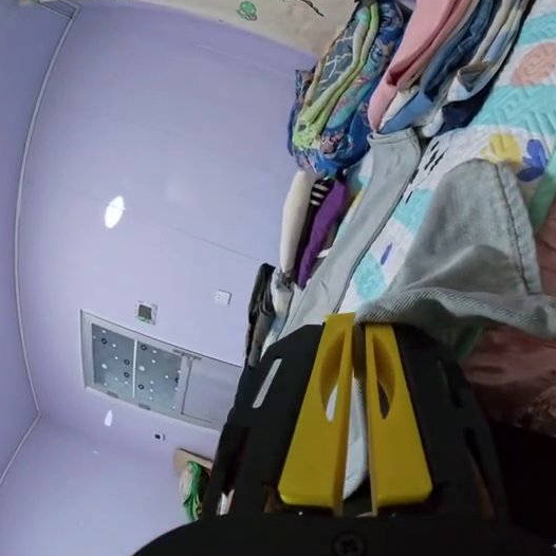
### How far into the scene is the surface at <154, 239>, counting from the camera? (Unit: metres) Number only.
1.88

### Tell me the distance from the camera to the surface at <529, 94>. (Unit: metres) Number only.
0.19

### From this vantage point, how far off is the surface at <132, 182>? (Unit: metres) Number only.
1.77

